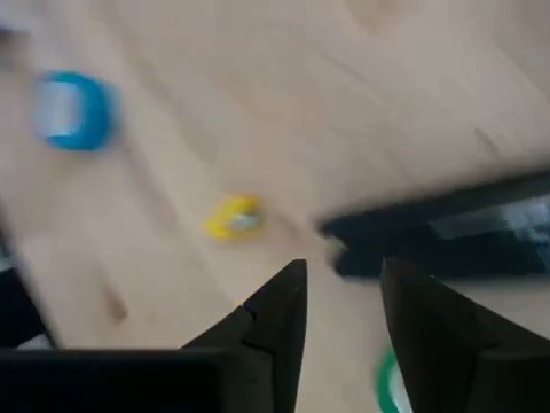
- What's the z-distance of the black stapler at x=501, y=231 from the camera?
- 6.6 inches.
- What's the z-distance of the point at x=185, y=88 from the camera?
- 11.5 inches.
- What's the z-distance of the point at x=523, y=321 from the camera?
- 7.6 inches.
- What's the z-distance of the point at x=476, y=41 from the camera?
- 7.9 inches.
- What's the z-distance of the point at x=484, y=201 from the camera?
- 6.7 inches.
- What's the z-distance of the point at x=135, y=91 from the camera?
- 12.4 inches.
